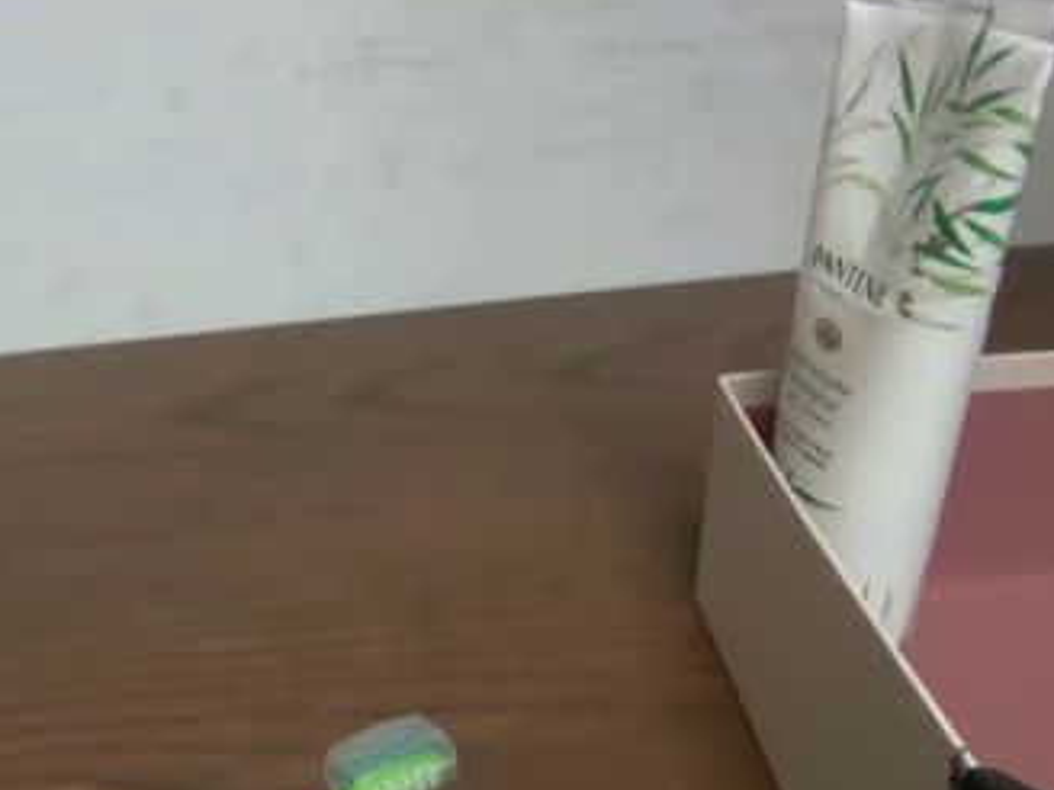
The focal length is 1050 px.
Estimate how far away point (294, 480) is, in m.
0.48
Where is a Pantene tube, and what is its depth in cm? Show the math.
Pixel: (943, 69)
Opposite edges: (797, 286), (986, 322)
Span in pixels = sqrt((986 - 797)^2 + (322 - 286)^2) = 192 px
Physical span ≈ 4.9 cm
Distance = focal length * physical span / span in pixels = 1050 * 4.9 / 192 = 26.8 cm
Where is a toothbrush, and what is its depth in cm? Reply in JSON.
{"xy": [393, 762], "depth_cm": 31.7}
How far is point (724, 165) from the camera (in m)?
0.61
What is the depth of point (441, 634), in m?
0.38
